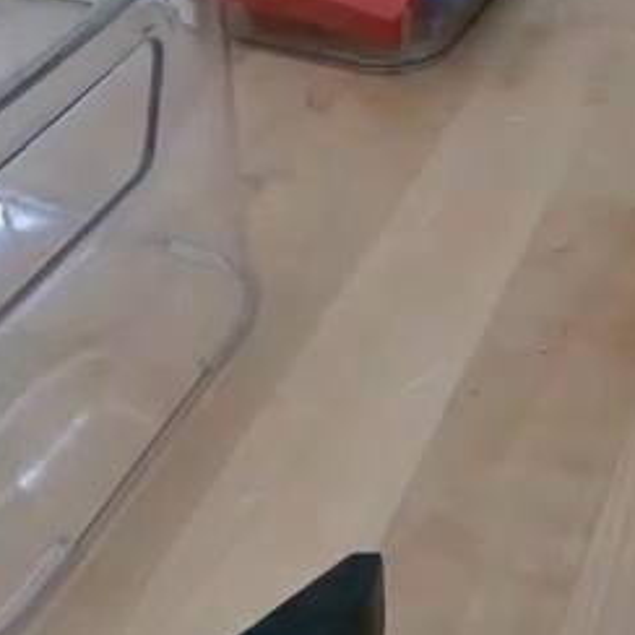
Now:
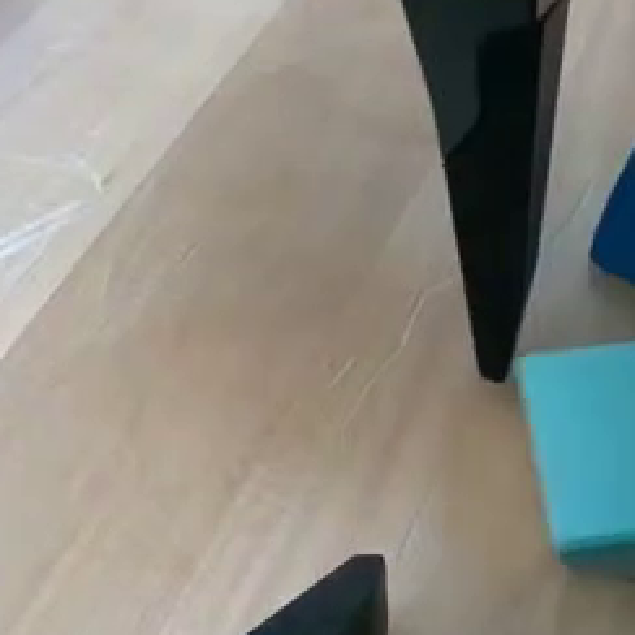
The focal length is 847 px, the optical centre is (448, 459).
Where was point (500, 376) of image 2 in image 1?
moved
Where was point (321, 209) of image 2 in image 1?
out of view
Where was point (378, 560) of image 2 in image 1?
on the gripper
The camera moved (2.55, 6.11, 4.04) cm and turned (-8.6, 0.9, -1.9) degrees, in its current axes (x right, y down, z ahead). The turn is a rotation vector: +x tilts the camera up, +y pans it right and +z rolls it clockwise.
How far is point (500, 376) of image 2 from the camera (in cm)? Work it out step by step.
Match in image 1: it moved, so can't triangulate
Depth ≈ 12.9 cm
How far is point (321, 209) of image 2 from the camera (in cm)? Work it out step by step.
Match in image 1: out of view, so can't triangulate
Depth ≈ 15.0 cm
